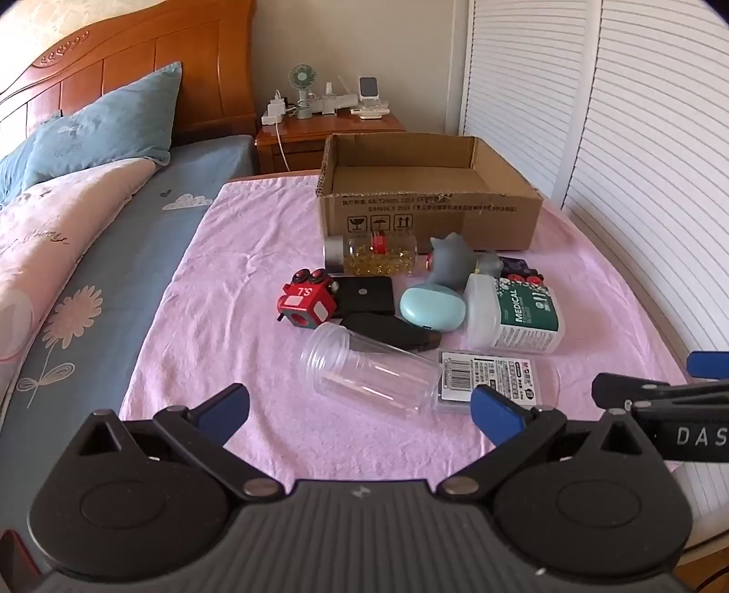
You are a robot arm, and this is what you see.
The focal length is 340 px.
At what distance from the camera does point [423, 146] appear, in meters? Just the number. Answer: 0.516
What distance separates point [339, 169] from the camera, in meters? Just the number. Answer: 0.522
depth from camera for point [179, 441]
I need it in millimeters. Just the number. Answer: 72
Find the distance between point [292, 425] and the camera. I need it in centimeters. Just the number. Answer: 23.6
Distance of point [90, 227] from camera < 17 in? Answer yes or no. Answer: no
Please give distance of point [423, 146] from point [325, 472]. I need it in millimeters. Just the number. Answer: 503
